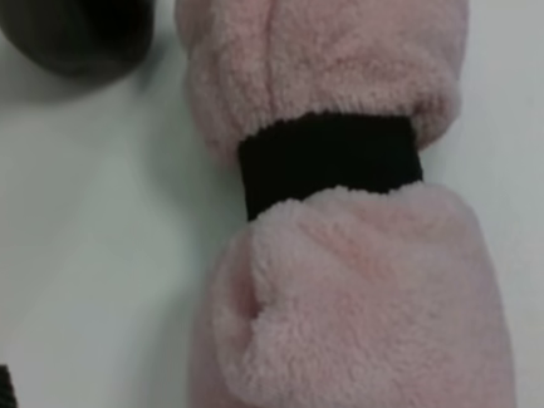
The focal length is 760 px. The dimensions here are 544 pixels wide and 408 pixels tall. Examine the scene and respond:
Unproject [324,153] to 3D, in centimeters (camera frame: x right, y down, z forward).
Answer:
(1.7, -1.6, 23.9)

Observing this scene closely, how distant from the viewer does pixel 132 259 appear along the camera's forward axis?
0.952ft

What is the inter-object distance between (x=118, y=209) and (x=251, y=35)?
9.0 cm

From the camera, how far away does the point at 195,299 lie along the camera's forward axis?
0.29m

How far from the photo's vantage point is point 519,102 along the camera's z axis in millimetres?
291

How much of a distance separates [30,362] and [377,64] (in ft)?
0.53

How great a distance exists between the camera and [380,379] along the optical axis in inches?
7.94

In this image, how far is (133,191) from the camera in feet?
0.98

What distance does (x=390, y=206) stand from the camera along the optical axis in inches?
8.90

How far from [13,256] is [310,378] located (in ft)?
0.48

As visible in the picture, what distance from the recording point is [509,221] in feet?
0.90

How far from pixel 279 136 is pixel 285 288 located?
0.194ft

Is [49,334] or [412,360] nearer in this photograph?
[412,360]

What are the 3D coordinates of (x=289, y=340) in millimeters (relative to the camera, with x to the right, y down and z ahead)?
(5, 36, 201)

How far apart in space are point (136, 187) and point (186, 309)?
0.172ft

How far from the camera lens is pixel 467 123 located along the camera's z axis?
11.41 inches

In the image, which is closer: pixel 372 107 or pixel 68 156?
pixel 372 107

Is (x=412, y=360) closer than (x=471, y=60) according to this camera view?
Yes

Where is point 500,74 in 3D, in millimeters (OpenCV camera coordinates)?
(88, -50, 295)

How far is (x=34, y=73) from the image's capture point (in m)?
0.33

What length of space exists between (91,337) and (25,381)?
0.089ft
